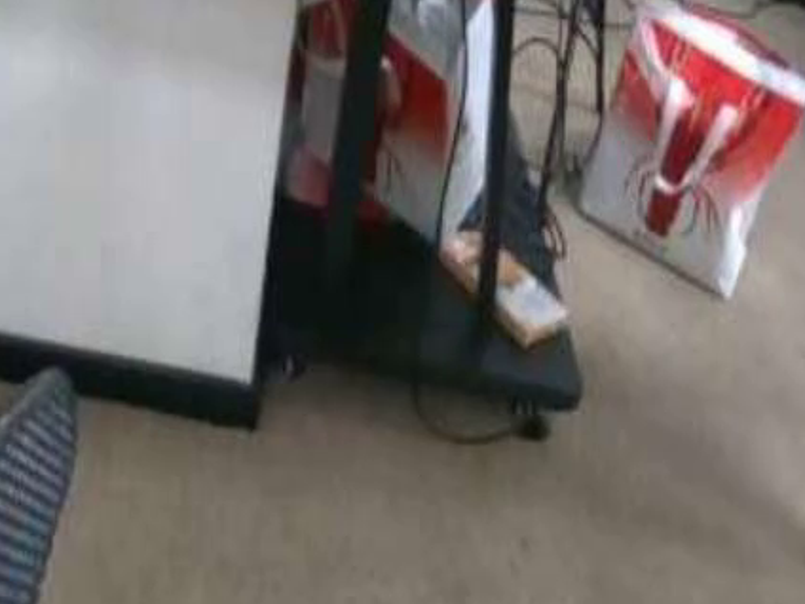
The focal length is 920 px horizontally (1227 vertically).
From the image, the width of the bag near (707,109) is estimated at 0.27 metres.
